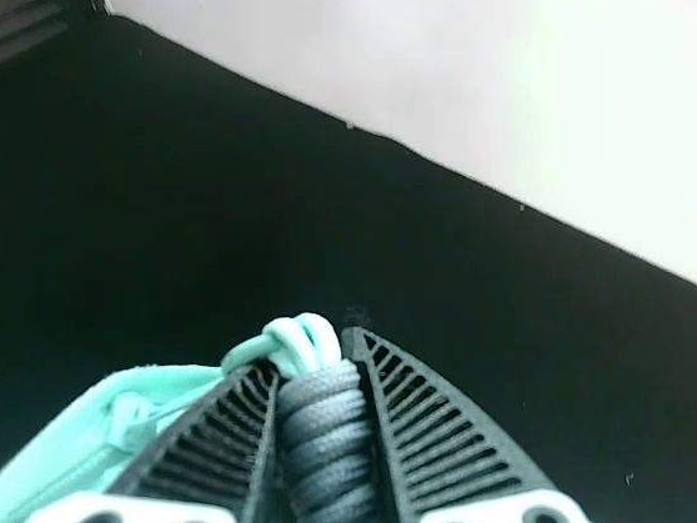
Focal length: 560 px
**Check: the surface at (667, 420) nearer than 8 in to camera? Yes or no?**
no

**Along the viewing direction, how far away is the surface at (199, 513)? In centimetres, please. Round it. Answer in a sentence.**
From the viewpoint of this photo, the surface at (199, 513) is 7 cm away.

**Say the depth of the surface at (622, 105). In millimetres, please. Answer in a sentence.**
Looking through the camera, the surface at (622, 105) is about 400 mm away.

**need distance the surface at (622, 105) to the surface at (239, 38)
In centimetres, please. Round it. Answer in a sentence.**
The surface at (622, 105) and the surface at (239, 38) sit about 38 cm from each other.

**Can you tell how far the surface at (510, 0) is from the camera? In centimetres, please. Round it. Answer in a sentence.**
The distance from the camera to the surface at (510, 0) is 39 cm.

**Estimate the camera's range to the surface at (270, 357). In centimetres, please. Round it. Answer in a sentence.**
The camera is separated from the surface at (270, 357) by 12 cm.

